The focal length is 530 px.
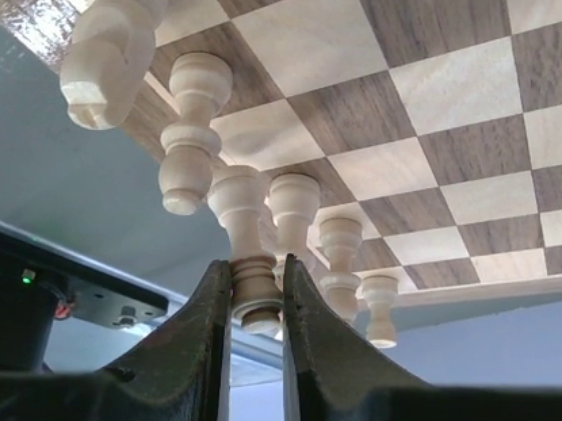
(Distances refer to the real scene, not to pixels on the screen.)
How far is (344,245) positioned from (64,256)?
194mm

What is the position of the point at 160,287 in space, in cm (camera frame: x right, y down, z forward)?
(-8.2, 5.2, 36.0)

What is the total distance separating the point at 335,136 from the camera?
16.4 centimetres

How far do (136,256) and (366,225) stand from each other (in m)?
0.160

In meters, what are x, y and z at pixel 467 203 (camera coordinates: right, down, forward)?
(0.068, -0.002, 0.193)

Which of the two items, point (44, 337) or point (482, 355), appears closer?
point (44, 337)

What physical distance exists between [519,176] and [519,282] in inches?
3.71

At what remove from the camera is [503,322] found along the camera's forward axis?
1.307 feet

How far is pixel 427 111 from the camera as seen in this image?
15.1 cm

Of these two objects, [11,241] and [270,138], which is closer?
[270,138]

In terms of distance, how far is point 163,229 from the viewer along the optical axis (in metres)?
0.283

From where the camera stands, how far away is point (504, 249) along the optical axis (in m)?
0.223

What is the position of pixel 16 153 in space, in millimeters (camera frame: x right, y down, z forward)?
(-115, -25, 227)

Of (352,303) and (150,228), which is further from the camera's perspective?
(150,228)

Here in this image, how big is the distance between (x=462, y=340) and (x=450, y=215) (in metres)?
0.259

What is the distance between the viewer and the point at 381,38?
0.128 m

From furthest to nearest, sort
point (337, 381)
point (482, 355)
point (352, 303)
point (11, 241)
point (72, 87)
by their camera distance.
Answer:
point (482, 355) → point (11, 241) → point (352, 303) → point (72, 87) → point (337, 381)

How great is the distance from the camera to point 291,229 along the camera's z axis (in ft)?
0.583

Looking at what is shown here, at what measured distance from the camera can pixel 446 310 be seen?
0.362 metres

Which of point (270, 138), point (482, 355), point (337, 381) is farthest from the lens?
point (482, 355)

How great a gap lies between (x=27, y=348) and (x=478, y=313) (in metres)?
0.284

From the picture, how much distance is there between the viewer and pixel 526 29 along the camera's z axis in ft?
0.403
